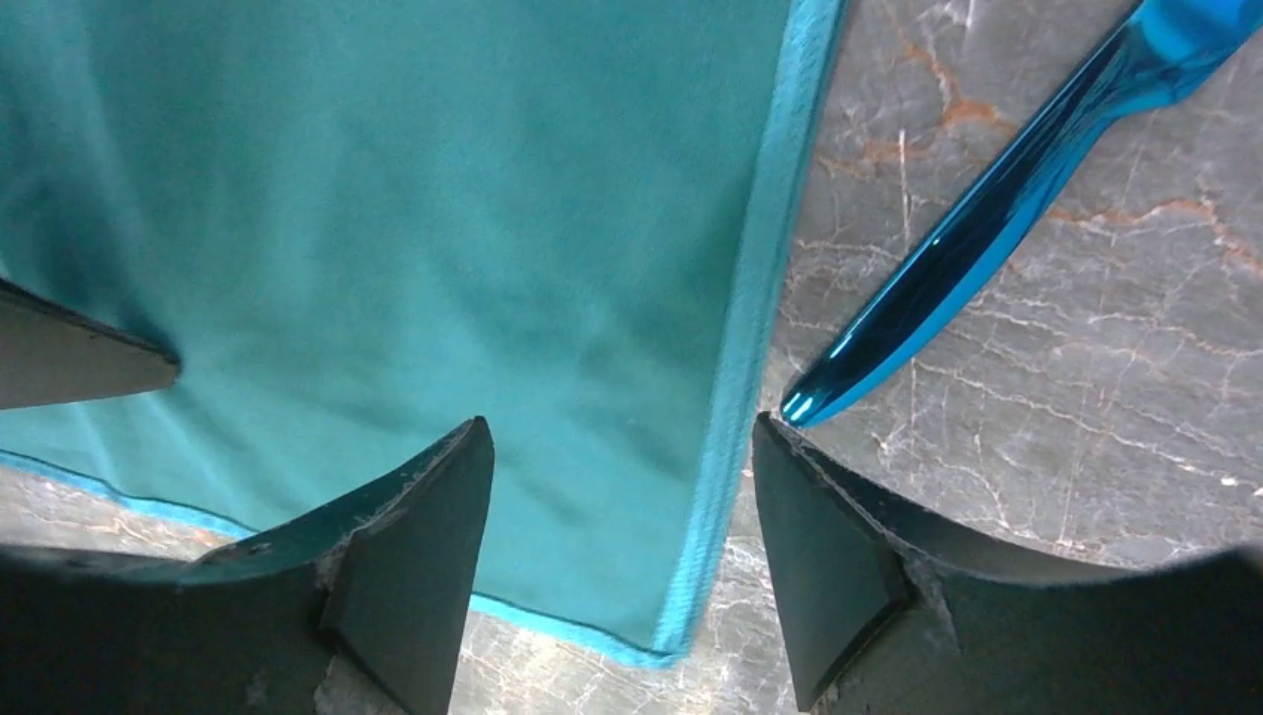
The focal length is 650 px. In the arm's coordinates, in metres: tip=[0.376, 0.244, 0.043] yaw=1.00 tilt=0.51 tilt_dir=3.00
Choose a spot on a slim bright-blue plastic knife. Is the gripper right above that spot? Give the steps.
Slim bright-blue plastic knife: pixel (970, 240)
Going straight down, the gripper lands at: (649, 372)
Offset right in the image ≈ 0.073 m
Offset up in the image ≈ 0.042 m
Image right, in the arm's axes = (cos(yaw), sin(yaw)) = (cos(1.00), sin(1.00)) = (0.540, 0.841)
Image up, in the arm's axes = (-sin(yaw), cos(yaw)) = (-0.841, 0.540)
Move = offset right × image right + offset up × image up = 0.073 × (0.540, 0.841) + 0.042 × (-0.841, 0.540) = (0.004, 0.084) m
Goal = tip + move = (0.376, 0.244) + (0.004, 0.084) = (0.380, 0.328) m
Length of the move = √(0.004² + 0.084²) = 0.084 m
Lined up (within 0.02 m)? 0.084 ≥ 0.02, so no
